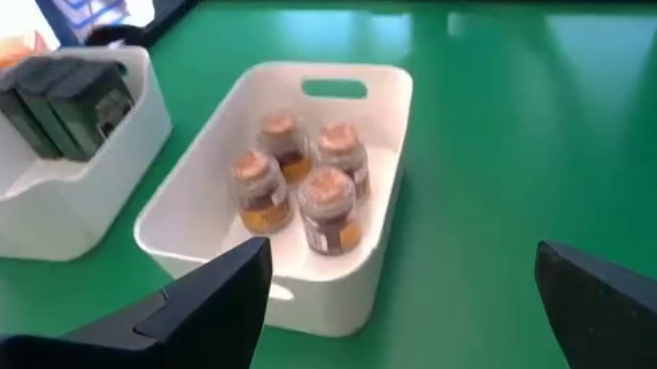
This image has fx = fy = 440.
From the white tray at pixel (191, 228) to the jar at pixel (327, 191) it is 10.0 cm.
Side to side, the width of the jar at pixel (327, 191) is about 3.7 cm.
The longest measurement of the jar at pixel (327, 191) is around 6.4 cm.
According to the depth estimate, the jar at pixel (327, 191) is 28.4 cm from the camera.
